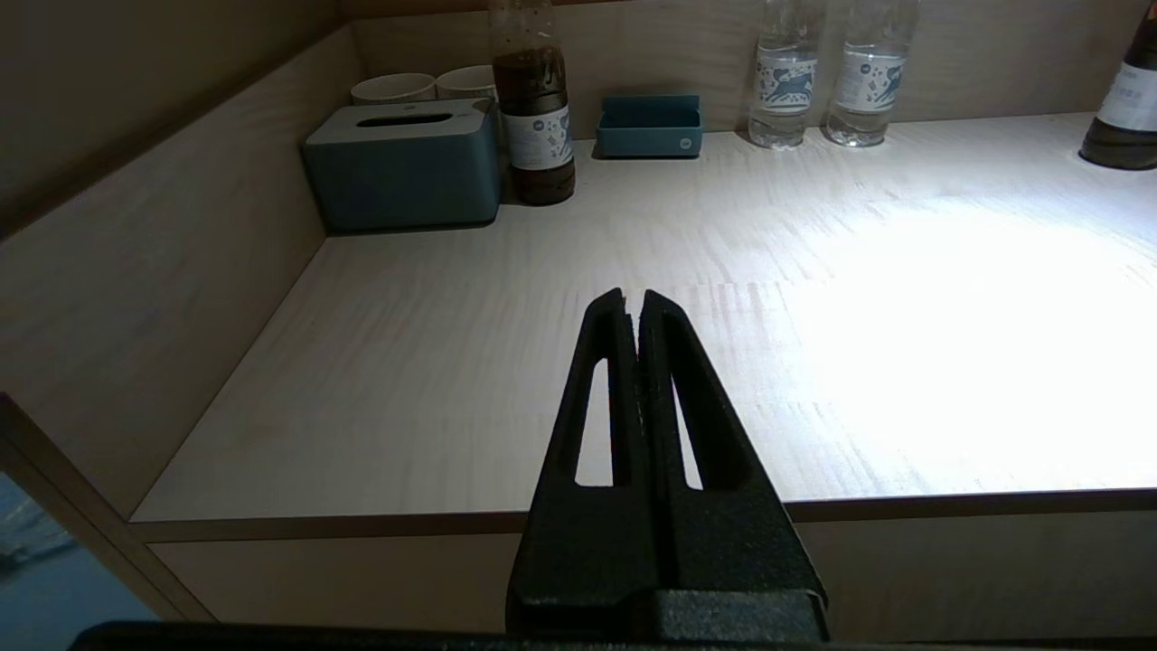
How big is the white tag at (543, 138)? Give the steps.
Real size ≈ 5.8 cm
Edge pixels: (508, 143), (570, 136)
Apparent size = √((570 − 508)² + (143 − 136)²) = 62 px
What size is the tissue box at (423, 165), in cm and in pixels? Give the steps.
Real size ≈ 16.7 cm
Edge pixels: (308, 173), (496, 160)
Apparent size = √((496 − 308)² + (173 − 160)²) = 188 px
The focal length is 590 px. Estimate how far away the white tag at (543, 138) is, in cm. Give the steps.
Distance from the camera = focal length × real size ÷ apparent size = 590 × 5.8 ÷ 62 = 55.2 cm
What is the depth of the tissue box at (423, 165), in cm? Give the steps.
Distance from the camera = focal length × real size ÷ apparent size = 590 × 16.7 ÷ 188 = 52.4 cm
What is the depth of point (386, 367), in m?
0.405
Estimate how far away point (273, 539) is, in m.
0.320
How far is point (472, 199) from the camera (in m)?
0.537
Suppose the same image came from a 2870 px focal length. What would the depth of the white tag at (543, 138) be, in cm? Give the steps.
Distance from the camera = focal length × real size ÷ apparent size = 2870 × 5.8 ÷ 62 = 268.5 cm
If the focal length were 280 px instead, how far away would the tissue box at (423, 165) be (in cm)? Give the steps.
Distance from the camera = focal length × real size ÷ apparent size = 280 × 16.7 ÷ 188 = 24.9 cm
